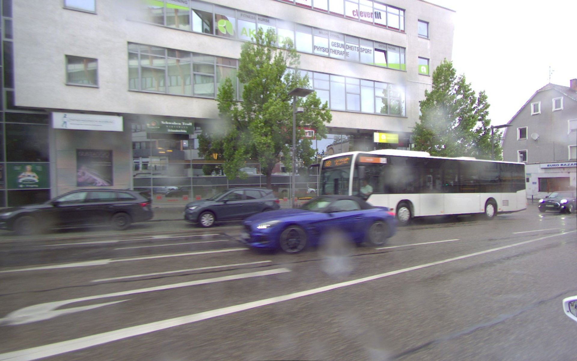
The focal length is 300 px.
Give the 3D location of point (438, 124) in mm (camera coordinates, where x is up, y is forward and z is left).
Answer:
(4997, 26381, -13158)

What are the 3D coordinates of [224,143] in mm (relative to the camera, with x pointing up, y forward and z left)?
(2376, 18703, 4221)

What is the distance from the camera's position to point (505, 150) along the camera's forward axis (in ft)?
132

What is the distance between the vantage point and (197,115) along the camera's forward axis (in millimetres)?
20336

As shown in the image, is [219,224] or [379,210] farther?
[219,224]

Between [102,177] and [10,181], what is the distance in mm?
4596

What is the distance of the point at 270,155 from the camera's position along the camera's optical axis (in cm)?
1710

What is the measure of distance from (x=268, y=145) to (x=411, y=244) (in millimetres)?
9959

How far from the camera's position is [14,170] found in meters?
17.5

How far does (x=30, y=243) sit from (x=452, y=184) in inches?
747

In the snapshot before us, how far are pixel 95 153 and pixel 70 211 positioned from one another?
1084cm

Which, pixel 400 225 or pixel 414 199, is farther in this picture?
pixel 414 199

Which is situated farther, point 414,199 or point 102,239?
point 414,199

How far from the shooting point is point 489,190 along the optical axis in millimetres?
14773

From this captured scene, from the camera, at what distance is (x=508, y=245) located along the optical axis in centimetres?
735

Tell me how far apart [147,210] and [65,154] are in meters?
11.6

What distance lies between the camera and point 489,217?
46.4ft

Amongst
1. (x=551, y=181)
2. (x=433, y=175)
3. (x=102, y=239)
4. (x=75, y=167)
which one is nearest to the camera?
(x=102, y=239)

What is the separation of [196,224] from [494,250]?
9.64m

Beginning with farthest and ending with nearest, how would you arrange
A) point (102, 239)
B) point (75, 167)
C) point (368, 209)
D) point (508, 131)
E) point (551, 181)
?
point (508, 131), point (551, 181), point (75, 167), point (102, 239), point (368, 209)

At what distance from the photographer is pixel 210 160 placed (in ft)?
73.6

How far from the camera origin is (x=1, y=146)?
1721cm

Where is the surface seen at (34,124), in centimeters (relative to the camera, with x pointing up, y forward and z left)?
(386, 2036, 1764)
